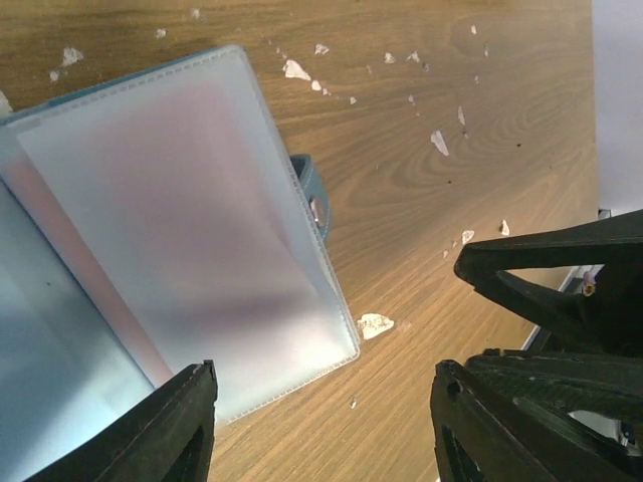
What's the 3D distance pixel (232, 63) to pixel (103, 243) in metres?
About 0.054m.
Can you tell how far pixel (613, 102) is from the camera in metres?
About 0.532m.
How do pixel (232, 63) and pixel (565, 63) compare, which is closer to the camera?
Pixel (232, 63).
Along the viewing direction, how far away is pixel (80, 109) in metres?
About 0.087m.
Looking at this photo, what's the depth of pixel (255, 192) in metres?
About 0.104m.
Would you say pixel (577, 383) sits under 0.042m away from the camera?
Nope.
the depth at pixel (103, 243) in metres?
About 0.097m.
